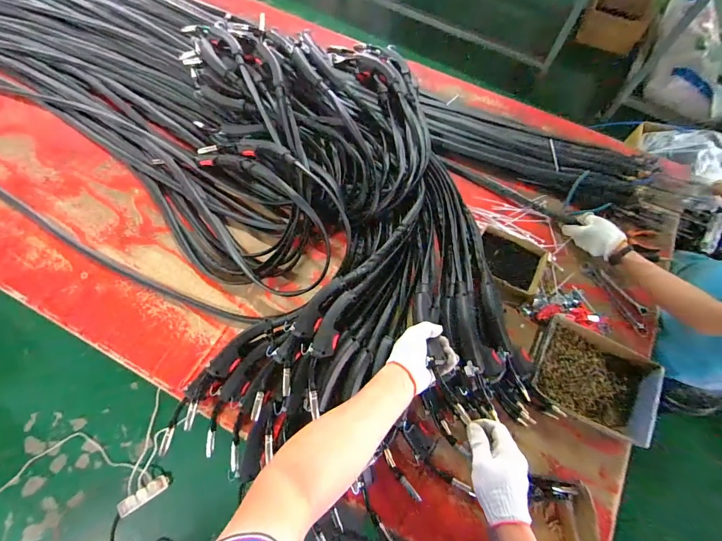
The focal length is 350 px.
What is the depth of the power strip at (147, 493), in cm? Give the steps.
Edges: (117, 513), (169, 478)
Physical size ≈ 24.3 cm
Size in the image = √((169 - 117)² + (513 - 478)²) = 63 px
Distance from the camera = focal length × physical size / size in the image = 350 × 24.3 / 63 = 135.0 cm
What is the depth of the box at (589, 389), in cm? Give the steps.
Edges: (532, 348), (658, 410)
Physical size ≈ 31.1 cm
Size in the image = √((658 - 532)² + (410 - 348)²) = 140 px
Distance from the camera = focal length × physical size / size in the image = 350 × 31.1 / 140 = 77.8 cm
